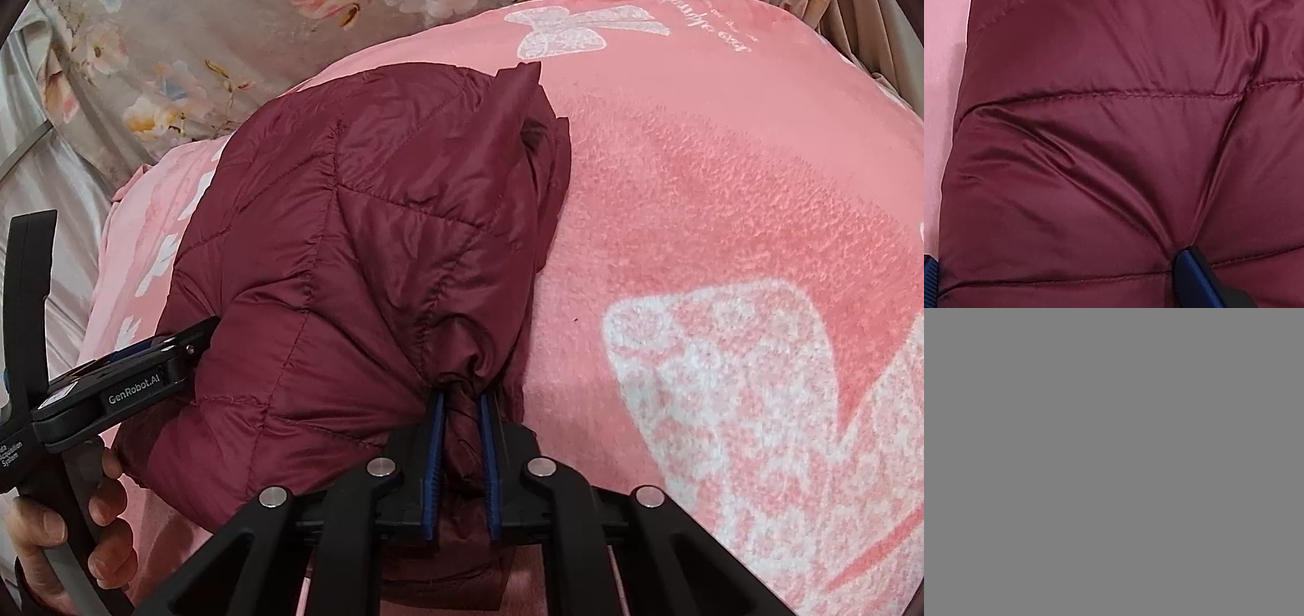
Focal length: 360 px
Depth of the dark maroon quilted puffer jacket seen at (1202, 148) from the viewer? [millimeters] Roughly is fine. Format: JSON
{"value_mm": 123}
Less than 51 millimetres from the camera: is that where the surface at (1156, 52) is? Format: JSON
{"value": false}
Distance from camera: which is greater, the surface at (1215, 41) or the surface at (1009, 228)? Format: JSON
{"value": "surface at (1215, 41)"}
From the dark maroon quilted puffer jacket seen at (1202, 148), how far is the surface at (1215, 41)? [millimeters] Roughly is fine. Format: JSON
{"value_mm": 41}
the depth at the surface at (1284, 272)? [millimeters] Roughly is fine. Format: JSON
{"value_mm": 111}
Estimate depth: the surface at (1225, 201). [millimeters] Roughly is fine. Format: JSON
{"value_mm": 121}
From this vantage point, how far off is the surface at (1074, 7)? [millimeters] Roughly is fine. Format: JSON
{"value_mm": 126}
